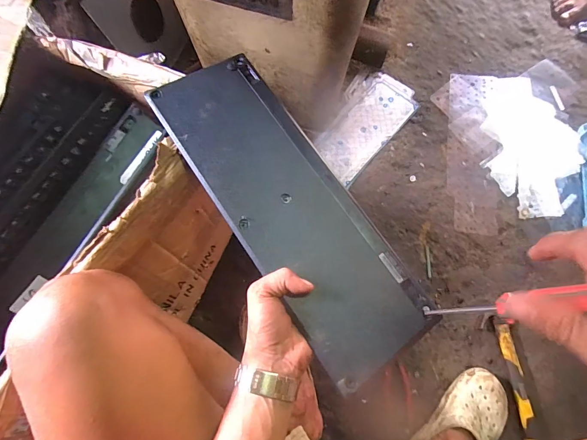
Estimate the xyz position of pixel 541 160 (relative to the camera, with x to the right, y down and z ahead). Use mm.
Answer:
(594, -142, 815)

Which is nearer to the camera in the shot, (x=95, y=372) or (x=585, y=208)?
(x=95, y=372)

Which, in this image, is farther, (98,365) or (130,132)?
(130,132)

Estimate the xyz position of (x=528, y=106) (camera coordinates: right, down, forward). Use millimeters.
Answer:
(596, -288, 863)

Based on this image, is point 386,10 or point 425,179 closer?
point 425,179

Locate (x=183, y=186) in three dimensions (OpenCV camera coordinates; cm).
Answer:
(-13.5, -4.1, 41.8)

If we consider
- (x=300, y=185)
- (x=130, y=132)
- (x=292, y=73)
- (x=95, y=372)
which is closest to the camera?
(x=95, y=372)

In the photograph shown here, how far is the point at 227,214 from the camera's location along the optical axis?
37.9 centimetres

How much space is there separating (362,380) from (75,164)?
48.7cm

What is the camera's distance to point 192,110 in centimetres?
41.5

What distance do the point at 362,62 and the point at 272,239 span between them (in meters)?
0.687

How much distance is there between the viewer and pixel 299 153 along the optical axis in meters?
0.410

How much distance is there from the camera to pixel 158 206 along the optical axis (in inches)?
15.89

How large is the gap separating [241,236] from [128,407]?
183 millimetres

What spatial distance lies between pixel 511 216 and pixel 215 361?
2.405 ft

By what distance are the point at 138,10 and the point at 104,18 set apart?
0.082 metres

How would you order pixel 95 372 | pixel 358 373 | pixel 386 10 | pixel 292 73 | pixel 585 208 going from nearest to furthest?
pixel 95 372
pixel 358 373
pixel 292 73
pixel 585 208
pixel 386 10

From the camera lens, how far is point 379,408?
65.6 centimetres

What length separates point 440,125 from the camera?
85.5 cm

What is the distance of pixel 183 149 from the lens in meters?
0.398

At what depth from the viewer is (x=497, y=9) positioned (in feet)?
3.127

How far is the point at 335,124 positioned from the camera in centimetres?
82.2

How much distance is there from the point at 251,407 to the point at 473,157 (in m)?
0.774
